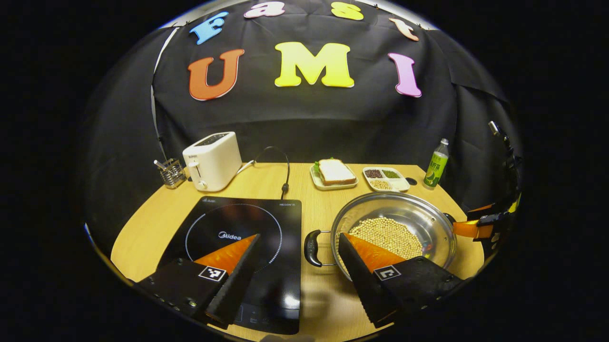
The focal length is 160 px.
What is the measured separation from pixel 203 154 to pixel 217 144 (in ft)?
0.200

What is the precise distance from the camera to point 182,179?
0.458 m

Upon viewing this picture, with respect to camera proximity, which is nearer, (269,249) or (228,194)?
(269,249)

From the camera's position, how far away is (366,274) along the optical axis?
74 millimetres

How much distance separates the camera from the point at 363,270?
0.080 meters

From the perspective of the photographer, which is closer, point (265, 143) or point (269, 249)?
point (269, 249)

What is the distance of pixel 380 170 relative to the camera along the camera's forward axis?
0.518 meters

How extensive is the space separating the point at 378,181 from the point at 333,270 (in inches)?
13.54

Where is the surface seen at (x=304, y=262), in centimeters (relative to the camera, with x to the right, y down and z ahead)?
(0.1, 18.6, 23.7)

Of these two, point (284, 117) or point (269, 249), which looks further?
point (284, 117)

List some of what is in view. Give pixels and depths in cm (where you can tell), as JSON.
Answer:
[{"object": "wire holder", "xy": [171, 173]}, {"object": "sandwich plate", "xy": [333, 173], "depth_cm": 47.1}, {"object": "green bottle", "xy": [436, 164]}, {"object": "divided dish", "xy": [385, 173], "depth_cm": 50.0}, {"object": "black induction cooktop", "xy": [238, 223], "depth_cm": 26.5}, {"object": "white toaster", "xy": [211, 161], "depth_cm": 38.1}]

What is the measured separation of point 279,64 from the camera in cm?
47.5

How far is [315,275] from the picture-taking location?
0.688ft

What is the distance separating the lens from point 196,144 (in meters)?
0.405

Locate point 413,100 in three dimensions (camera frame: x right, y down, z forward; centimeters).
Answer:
(53.9, -40.7, 51.5)

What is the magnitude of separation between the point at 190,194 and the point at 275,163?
0.368 metres

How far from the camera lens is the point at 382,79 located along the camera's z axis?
1.625ft

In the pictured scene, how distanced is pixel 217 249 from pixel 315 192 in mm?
319
